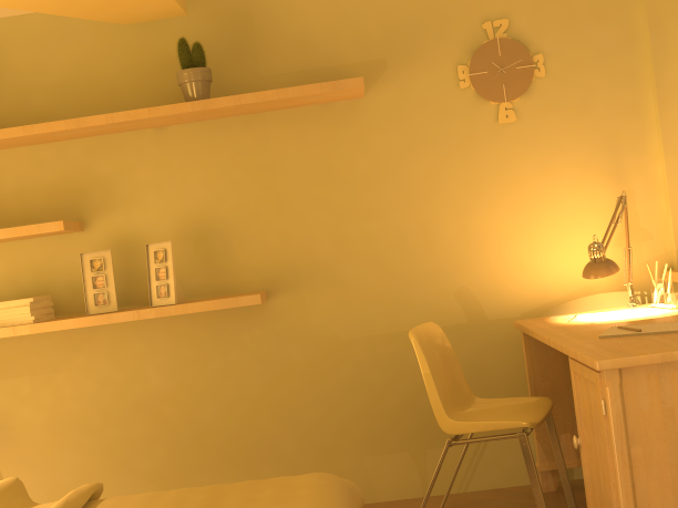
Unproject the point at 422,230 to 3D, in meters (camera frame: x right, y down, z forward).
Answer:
(0.36, -0.10, 4.22)

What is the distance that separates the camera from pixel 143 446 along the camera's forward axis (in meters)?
4.24

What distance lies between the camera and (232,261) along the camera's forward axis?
423 cm

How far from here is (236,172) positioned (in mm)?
4224

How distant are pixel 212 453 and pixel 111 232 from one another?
1056mm

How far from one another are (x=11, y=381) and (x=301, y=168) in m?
1.58

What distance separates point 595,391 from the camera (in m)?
2.87

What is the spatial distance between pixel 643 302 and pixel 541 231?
0.52 m

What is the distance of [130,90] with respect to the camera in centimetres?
423

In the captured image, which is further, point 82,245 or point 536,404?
point 82,245

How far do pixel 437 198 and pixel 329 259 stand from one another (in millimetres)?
525

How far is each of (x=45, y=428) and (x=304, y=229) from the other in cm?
144

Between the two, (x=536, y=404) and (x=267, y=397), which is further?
(x=267, y=397)

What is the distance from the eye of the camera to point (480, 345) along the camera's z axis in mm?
4220

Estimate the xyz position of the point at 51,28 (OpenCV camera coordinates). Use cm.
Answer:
(-124, -98, 423)

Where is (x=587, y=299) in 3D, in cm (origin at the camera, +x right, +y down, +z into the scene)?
(105, 19, 421)

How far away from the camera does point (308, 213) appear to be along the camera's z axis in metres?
4.22

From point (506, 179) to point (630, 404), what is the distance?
163 centimetres

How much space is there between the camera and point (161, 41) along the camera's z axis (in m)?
4.23

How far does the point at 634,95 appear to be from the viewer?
13.8 ft
